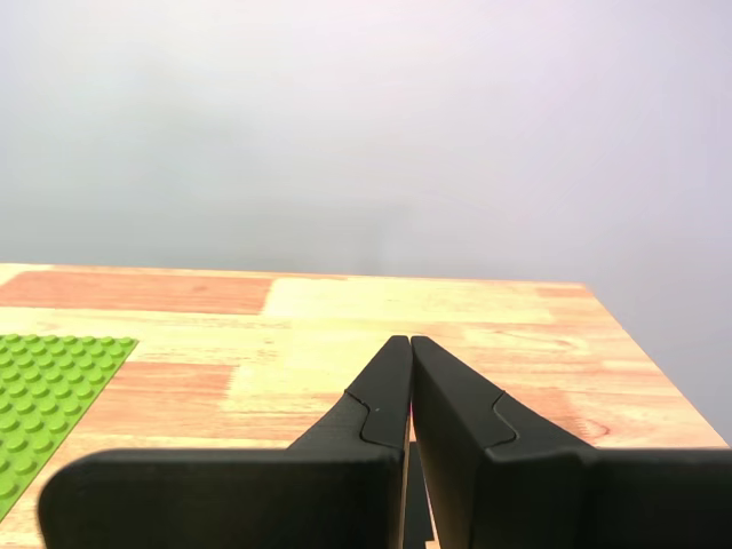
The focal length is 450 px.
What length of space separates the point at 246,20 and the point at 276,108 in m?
0.168

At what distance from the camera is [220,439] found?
0.308 m

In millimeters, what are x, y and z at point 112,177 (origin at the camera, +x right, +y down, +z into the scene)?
(-583, -216, 1001)

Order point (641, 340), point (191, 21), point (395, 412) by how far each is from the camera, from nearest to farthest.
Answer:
point (395, 412) < point (191, 21) < point (641, 340)

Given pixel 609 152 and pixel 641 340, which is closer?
pixel 609 152

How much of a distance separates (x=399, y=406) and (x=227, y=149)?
1005 millimetres

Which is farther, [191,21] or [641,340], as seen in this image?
[641,340]

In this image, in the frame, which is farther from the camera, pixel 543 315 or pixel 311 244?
pixel 311 244

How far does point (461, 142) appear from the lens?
968mm

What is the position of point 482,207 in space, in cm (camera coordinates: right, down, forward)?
(24.9, -15.3, 103.5)

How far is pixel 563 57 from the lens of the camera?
0.892 metres

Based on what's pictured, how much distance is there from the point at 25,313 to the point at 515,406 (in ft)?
1.666

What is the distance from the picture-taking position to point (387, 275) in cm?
111.1

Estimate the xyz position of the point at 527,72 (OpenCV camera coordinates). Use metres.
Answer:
(0.311, -0.407, 0.904)

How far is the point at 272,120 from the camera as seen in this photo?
94.9cm

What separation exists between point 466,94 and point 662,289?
0.699 meters

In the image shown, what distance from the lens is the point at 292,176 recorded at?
1004mm

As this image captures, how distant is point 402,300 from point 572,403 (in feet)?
0.639

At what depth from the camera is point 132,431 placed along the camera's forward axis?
31.0 centimetres

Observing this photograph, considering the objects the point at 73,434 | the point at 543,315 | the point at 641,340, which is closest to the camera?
the point at 73,434

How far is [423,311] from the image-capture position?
464 millimetres

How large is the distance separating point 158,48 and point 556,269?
999mm

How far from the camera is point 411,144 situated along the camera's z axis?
3.186ft
